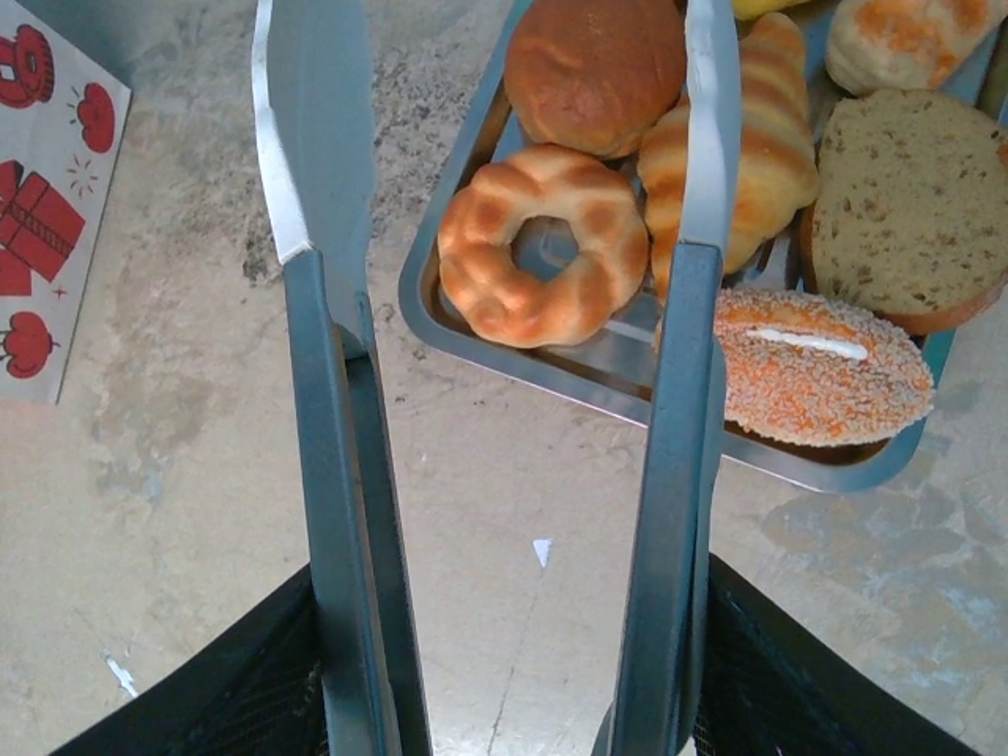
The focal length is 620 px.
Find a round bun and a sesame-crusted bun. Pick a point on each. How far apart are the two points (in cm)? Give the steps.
Round bun: at (520, 311), depth ≈ 29.9 cm
Sesame-crusted bun: at (824, 374), depth ≈ 23.9 cm
Gap in the image plane ≈ 12.1 cm
Depth gap = 29.9 - 23.9 = 6.0 cm
Total distance = √(gap in the image plane² + depth gap²) = √(12.1² + 6.0²) = 13.5 cm
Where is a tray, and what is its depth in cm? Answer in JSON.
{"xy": [604, 374], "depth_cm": 31.0}
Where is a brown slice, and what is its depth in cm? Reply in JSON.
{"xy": [904, 229], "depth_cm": 26.8}
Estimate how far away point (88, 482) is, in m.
0.359
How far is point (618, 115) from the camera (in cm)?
29.3
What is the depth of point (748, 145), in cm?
26.3
